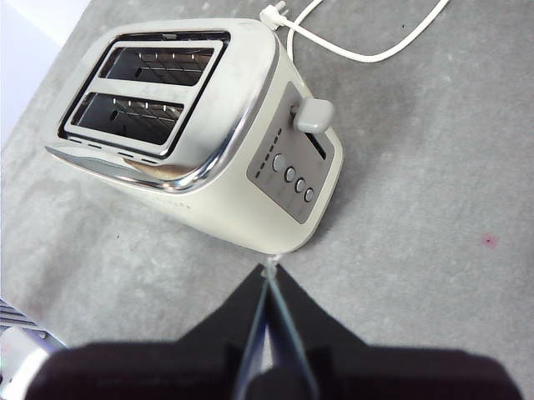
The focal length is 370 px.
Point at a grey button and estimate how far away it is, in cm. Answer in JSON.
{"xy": [313, 114], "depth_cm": 28.7}
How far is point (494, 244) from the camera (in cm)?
31.8
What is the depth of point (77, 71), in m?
0.390
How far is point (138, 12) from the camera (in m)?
0.784
